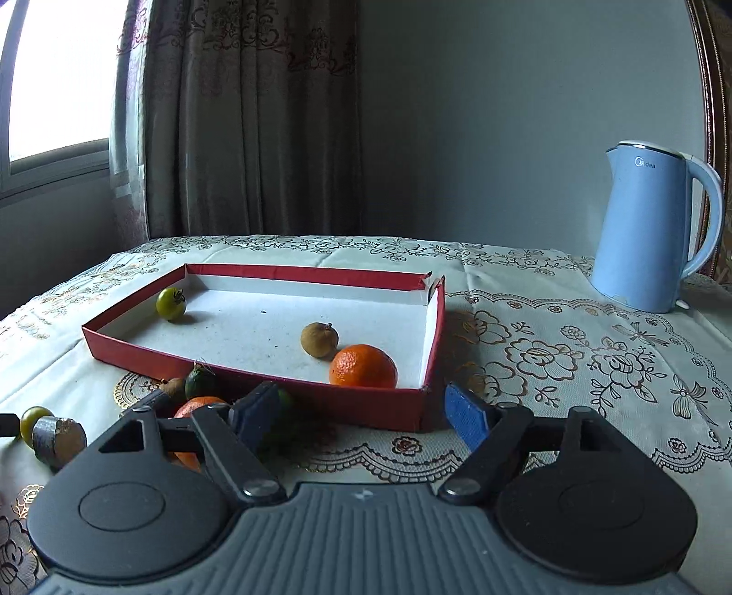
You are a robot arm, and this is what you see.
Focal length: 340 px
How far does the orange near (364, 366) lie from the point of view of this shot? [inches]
Roughly 7.9in.
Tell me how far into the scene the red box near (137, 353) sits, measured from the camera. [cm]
Roughly 22.1cm.
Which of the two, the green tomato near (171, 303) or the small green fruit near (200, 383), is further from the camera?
The green tomato.
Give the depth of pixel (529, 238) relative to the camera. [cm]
Roughly 98.9cm.
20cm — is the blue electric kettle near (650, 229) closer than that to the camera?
No.
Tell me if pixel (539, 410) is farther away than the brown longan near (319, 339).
No.
